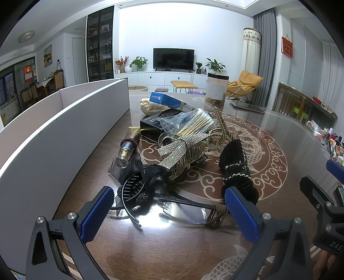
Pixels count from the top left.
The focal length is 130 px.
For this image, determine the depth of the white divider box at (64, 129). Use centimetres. 12 centimetres
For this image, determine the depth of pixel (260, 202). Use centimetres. 13 centimetres
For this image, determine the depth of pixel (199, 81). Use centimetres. 225 centimetres
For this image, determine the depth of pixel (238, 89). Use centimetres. 144 centimetres
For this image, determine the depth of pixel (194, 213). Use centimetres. 13 centimetres
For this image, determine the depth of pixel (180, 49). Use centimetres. 199 centimetres
